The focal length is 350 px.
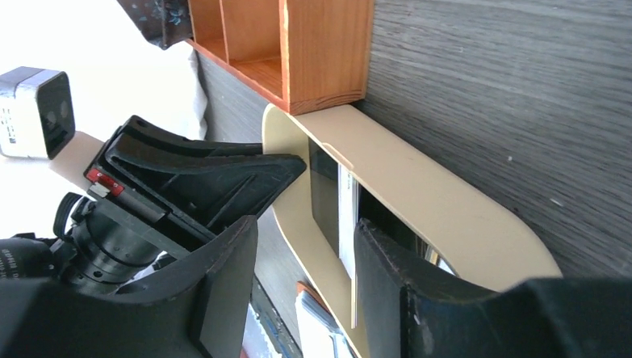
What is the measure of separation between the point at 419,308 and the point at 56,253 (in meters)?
0.253

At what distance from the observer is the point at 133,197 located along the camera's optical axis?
0.667ft

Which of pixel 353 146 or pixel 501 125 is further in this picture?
pixel 353 146

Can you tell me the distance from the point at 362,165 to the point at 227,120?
33.8cm

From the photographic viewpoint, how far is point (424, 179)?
0.148 metres

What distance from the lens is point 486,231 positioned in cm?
12.7

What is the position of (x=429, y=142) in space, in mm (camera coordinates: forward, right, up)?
(165, 53, 17)

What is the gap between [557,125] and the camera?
115 mm

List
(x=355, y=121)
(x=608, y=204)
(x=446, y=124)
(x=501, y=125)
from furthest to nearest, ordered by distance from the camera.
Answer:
(x=355, y=121) → (x=446, y=124) → (x=501, y=125) → (x=608, y=204)

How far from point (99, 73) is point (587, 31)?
0.765 meters

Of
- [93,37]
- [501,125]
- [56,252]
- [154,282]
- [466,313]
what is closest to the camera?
[466,313]

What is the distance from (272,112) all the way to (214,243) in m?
0.125

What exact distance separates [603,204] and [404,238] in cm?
8.4

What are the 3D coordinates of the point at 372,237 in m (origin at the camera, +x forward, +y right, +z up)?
(0.113, 0.018, -0.019)

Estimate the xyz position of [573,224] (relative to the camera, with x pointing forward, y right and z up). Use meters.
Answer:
(0.119, 0.088, -0.015)

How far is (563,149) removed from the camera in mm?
115

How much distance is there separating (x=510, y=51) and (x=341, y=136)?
0.251ft

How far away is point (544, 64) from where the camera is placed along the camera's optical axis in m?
0.113

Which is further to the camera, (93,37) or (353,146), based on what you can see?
(93,37)

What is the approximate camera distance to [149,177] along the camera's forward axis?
210 mm

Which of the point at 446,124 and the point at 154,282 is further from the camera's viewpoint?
the point at 446,124

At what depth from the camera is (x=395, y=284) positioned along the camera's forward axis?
7.7cm

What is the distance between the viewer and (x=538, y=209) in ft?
0.421
